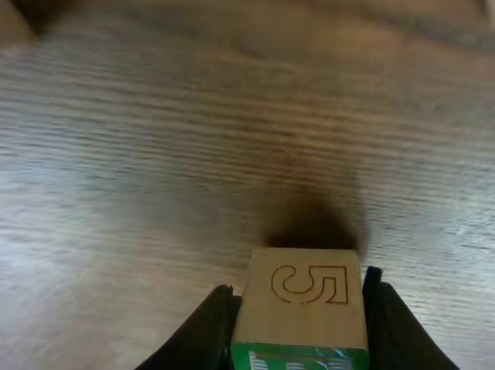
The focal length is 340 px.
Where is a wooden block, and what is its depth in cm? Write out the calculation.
Position in the image: (300, 322)
Endpoints: (241, 309), (362, 309)
Size in the image = 362 − 241 = 121 px
Real size ≈ 2.8 cm
Distance = focal length × real size / size in the image = 340 × 2.8 / 121 = 7.9 cm
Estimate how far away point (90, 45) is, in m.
0.081
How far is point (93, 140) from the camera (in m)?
0.091
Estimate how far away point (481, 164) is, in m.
0.090
